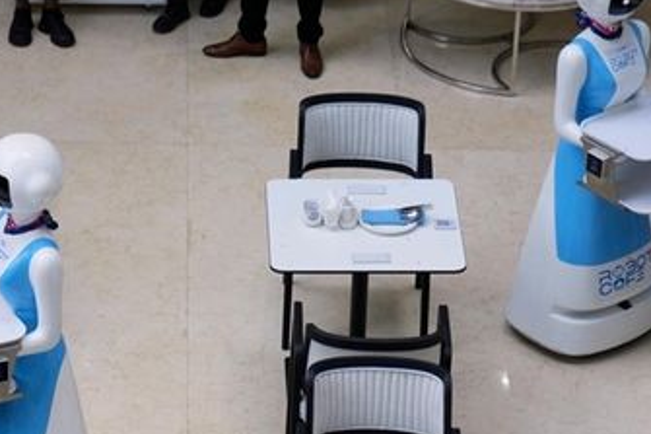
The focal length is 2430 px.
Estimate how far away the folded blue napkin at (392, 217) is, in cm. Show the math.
Edge pixels: (360, 219), (424, 215)
Actual size ≈ 24.0 cm
Apparent size = √((424 - 360)² + (219 - 215)²) = 64 px
Depth = focal length · actual size / apparent size = 2430 · 24.0 / 64 = 911.2 cm
